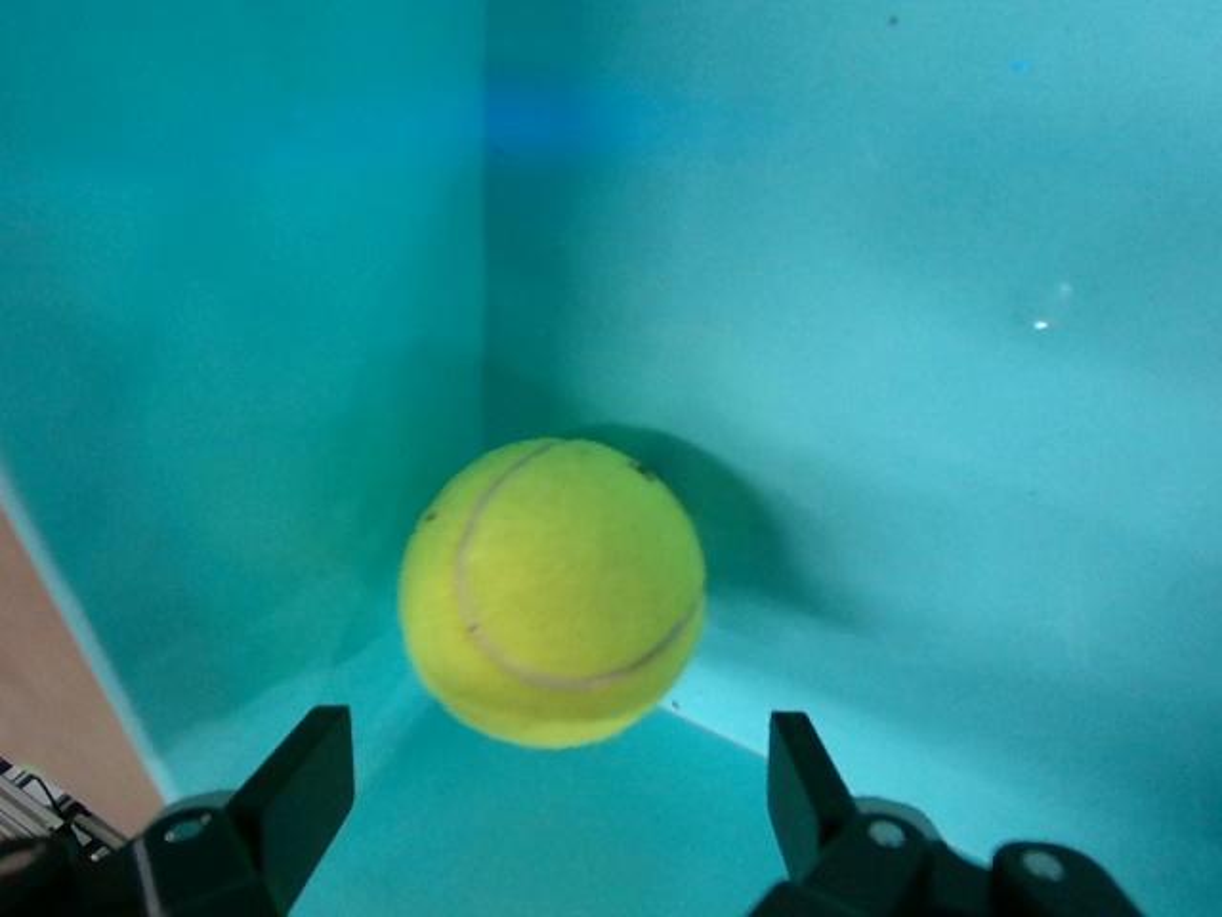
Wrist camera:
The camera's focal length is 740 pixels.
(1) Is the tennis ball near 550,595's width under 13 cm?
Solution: Yes.
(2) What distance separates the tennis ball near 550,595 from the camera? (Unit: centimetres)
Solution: The tennis ball near 550,595 sits about 14.3 cm away.
